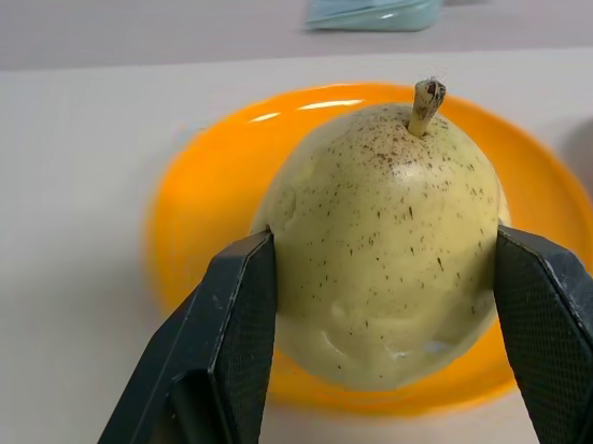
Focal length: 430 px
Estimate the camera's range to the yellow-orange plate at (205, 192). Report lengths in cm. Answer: 21 cm.
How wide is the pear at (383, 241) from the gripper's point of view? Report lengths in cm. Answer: 6 cm.
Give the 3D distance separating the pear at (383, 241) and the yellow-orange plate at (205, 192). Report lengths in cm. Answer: 14 cm.
